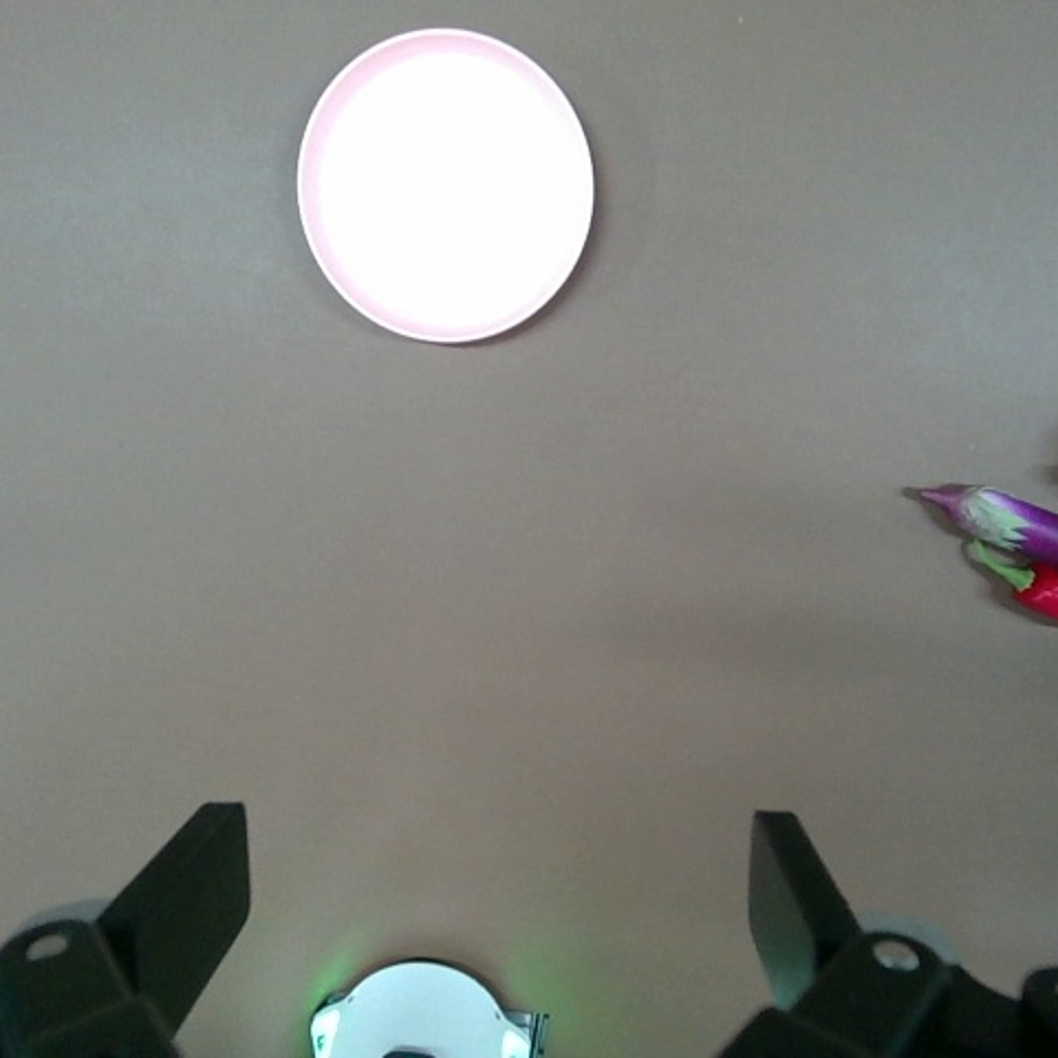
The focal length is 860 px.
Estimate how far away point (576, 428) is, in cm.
62.8
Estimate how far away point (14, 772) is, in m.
0.687
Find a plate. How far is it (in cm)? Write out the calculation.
Location: (446, 181)
Opposite edges: (336, 77), (553, 294)
Size in the image = √((553 - 336)² + (294 - 77)²) = 307 px
Real size ≈ 19.8 cm
Depth = focal length × real size / size in the image = 860 × 19.8 / 307 = 55.5 cm
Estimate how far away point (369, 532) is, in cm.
64.4
